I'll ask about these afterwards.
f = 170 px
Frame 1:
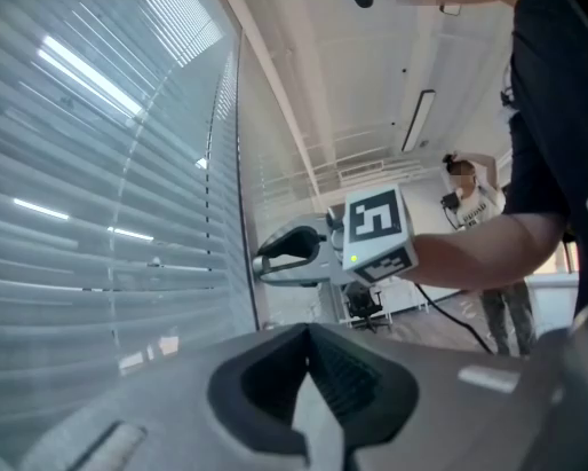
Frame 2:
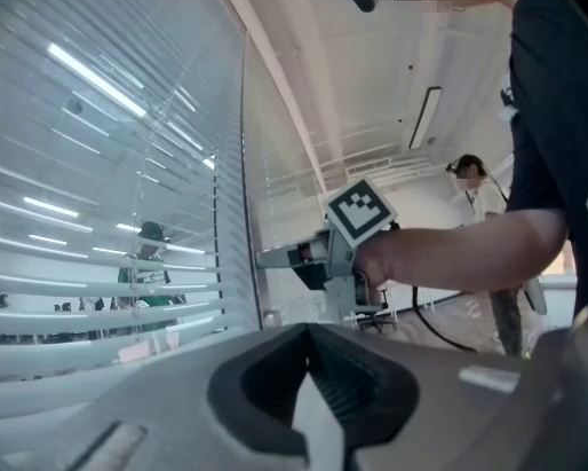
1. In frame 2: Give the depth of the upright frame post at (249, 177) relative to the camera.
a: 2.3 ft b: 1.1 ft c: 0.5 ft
b
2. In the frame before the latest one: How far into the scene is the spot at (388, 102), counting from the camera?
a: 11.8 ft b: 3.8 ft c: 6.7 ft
c
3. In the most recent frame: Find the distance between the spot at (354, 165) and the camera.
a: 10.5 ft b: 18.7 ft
a
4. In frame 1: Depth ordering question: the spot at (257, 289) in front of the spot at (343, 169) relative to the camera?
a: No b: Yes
b
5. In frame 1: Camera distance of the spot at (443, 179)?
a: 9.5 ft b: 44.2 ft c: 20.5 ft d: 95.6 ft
a
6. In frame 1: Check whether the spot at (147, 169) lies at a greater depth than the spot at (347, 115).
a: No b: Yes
a
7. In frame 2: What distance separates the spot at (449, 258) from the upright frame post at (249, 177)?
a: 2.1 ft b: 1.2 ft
b
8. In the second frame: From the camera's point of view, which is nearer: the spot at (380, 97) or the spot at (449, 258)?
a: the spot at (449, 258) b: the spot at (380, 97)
a
